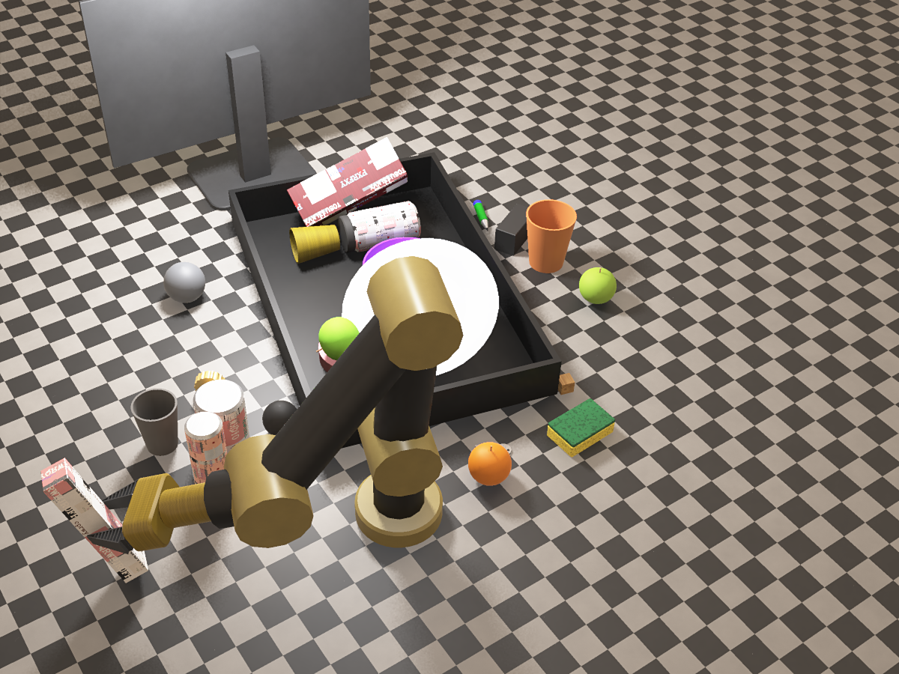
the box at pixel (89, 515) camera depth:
4.9 ft
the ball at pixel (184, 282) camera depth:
6.4 ft
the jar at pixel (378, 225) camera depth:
6.8 ft
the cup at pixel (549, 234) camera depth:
6.6 ft
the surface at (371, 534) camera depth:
5.4 ft
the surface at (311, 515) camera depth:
4.7 ft
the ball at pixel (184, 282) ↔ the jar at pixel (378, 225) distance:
1.2 ft
